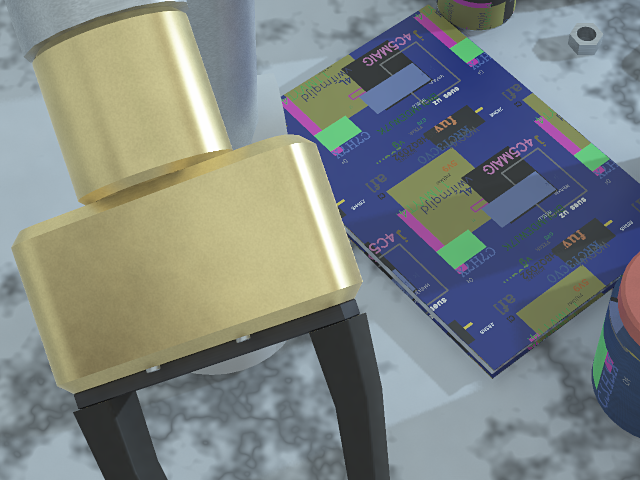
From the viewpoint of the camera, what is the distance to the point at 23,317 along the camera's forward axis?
3.141 feet

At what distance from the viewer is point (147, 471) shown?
0.57 metres

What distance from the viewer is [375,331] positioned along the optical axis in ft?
3.12

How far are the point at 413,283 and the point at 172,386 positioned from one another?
6.04 inches

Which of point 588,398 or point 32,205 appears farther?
point 32,205

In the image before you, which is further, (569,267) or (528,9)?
(528,9)

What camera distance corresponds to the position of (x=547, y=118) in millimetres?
1032

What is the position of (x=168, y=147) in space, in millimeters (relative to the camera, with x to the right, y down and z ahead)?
(-50, -31, 544)

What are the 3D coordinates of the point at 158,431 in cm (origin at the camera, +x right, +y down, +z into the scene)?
(-9.0, 10.7, 91.4)

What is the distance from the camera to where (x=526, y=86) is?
3.479ft

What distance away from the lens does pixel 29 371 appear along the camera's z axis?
36.87 inches

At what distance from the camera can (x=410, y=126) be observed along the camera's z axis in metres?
1.03

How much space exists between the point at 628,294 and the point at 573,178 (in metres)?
0.17

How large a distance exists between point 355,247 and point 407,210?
39 mm

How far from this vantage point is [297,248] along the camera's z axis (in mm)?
536

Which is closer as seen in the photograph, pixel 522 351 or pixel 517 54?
pixel 522 351
